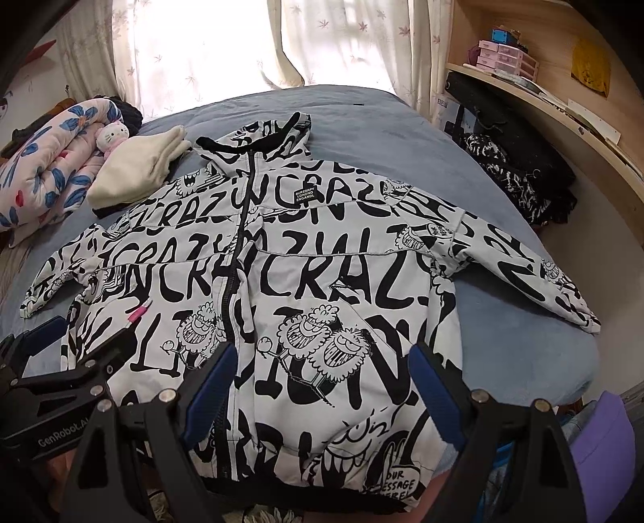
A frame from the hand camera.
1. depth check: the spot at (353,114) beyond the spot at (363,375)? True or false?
True
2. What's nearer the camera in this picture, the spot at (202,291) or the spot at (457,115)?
The spot at (202,291)
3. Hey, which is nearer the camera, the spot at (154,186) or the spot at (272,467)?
The spot at (272,467)
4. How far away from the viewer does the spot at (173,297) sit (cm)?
About 31.0 centimetres
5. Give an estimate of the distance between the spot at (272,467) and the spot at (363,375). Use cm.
About 11.8 centimetres
